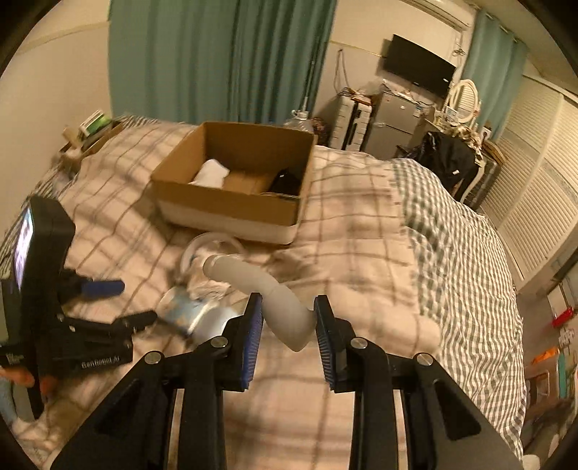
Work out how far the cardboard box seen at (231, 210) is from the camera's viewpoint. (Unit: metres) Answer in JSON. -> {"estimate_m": 0.282}
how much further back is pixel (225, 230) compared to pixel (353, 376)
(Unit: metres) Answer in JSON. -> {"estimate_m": 0.255}
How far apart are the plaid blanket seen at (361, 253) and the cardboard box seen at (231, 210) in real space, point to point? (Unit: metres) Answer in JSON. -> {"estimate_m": 0.179}
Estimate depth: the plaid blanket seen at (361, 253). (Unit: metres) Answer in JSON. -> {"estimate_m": 0.282}
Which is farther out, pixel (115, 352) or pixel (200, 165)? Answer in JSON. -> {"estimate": "pixel (200, 165)"}
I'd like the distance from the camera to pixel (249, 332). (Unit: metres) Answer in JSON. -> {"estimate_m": 0.083}
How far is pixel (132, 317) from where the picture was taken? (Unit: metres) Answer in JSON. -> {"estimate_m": 0.159}
